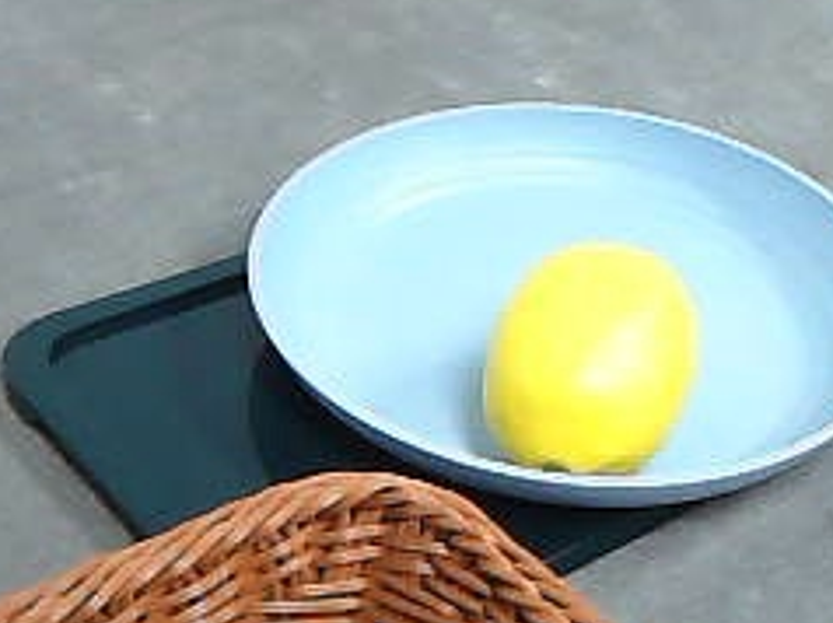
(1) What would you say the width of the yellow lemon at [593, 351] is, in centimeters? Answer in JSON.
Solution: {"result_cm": 5.6}
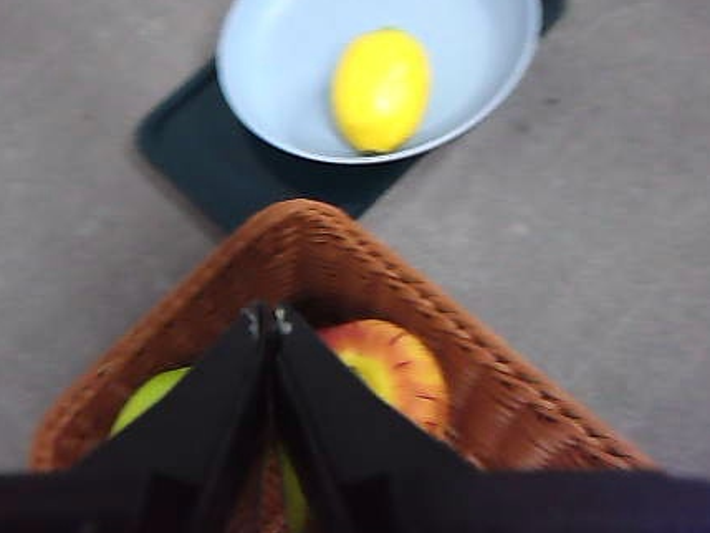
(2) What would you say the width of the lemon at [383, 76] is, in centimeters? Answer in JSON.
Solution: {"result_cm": 5.7}
